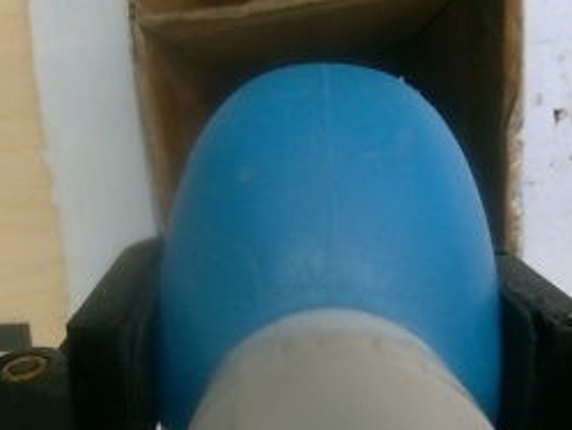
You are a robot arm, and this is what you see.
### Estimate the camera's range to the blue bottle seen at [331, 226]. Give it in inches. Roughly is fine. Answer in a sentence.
Looking through the camera, the blue bottle seen at [331, 226] is about 3 inches away.

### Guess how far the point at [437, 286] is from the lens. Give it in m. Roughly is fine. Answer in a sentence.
From the lens, the point at [437, 286] is about 0.08 meters away.

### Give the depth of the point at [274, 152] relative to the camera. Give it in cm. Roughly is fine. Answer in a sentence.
In camera coordinates, the point at [274, 152] has a depth of 8 centimeters.

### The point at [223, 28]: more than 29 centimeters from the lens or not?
No

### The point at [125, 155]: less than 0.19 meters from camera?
No

